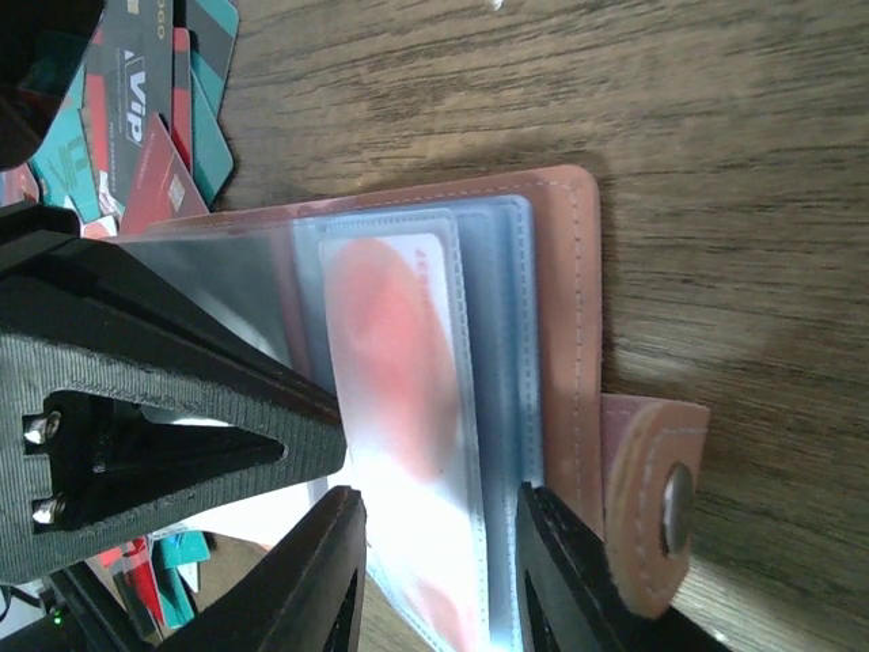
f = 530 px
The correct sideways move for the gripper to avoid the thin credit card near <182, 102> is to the right.
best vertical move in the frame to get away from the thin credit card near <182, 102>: down
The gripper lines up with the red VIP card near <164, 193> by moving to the left.
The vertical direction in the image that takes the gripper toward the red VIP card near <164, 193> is up.
